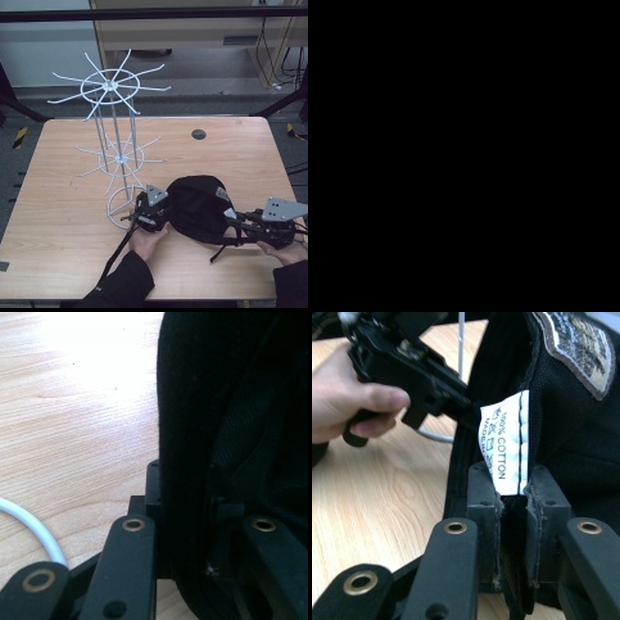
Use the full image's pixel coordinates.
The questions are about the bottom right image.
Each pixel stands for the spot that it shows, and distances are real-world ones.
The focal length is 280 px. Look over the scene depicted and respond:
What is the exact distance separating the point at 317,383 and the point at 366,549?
13.2cm

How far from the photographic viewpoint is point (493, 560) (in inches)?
3.08

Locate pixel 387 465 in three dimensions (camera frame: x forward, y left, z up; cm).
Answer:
(28.7, 7.9, 0.1)

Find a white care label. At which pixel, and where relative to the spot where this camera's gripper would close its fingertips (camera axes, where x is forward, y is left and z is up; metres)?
(506, 443), offset (-0.022, 0.002, 0.014)

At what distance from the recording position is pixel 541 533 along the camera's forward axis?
2.95 inches

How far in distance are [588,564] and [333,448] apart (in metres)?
0.304

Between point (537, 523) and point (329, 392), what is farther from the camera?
point (329, 392)

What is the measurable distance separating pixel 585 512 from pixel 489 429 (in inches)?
2.71

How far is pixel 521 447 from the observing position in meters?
0.088

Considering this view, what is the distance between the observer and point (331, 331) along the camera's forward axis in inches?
23.53

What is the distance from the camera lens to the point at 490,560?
78 millimetres

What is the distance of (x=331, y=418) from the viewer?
0.223 meters

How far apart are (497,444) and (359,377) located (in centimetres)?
15.7

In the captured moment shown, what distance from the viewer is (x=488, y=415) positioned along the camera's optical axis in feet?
0.307

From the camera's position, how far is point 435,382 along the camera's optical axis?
8.36 inches

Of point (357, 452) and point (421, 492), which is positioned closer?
point (421, 492)

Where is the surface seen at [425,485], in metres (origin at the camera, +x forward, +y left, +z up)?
(0.266, 0.038, -0.019)

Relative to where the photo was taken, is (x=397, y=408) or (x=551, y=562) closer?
(x=551, y=562)
